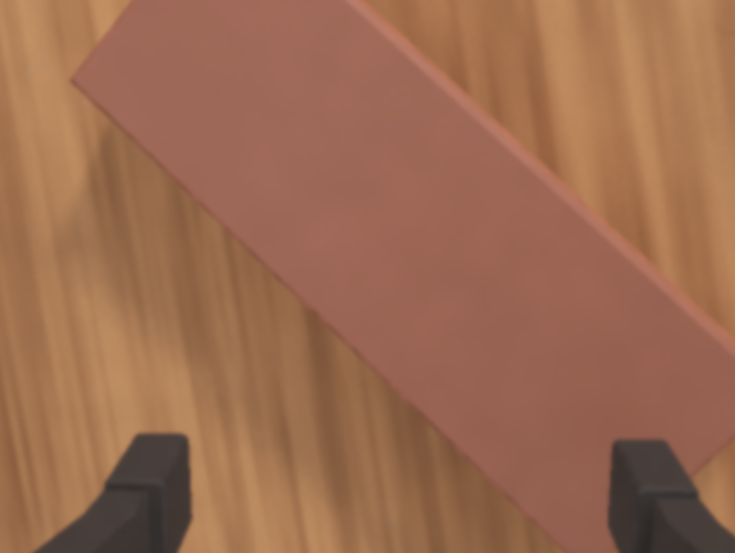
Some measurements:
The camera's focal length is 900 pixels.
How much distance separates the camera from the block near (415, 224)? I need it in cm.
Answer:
14.7 cm from the camera.
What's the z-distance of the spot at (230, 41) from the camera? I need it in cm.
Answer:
14.8 cm from the camera.
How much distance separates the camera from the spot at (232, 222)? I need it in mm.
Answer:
Estimated at 153 mm.
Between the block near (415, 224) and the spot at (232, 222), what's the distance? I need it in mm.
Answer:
They're about 32 mm apart.
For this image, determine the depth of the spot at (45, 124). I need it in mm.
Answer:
Roughly 181 mm.
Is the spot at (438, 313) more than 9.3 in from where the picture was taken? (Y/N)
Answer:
N
